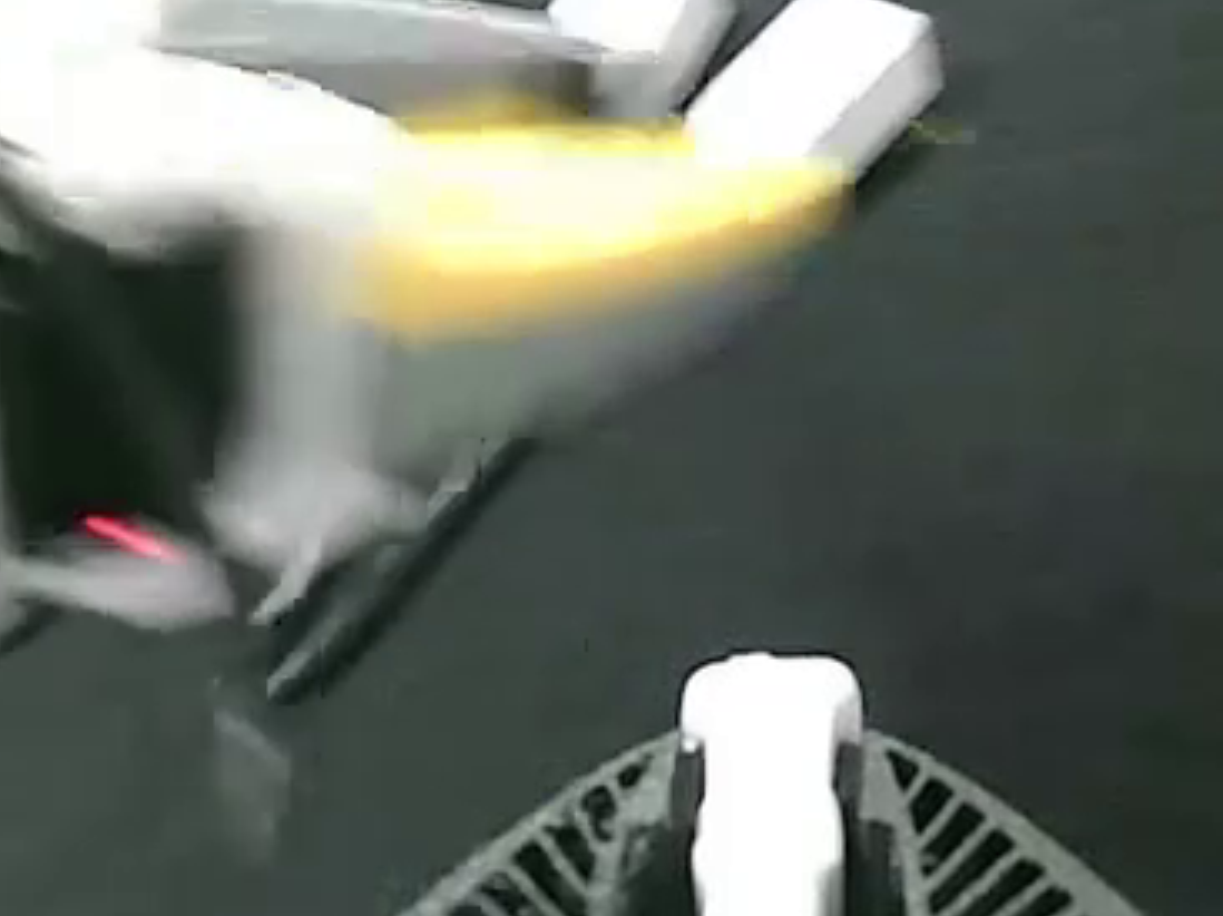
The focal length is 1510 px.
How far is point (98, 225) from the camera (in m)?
0.12
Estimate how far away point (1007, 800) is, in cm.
22.2
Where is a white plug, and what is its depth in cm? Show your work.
Position in the image: (773, 827)
Endpoints: (690, 874), (843, 874)
Apparent span = 843 - 690 = 153 px
True span: about 1.2 cm
Depth = focal length * true span / apparent span = 1510 * 1.2 / 153 = 11.8 cm
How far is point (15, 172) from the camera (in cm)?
11.6
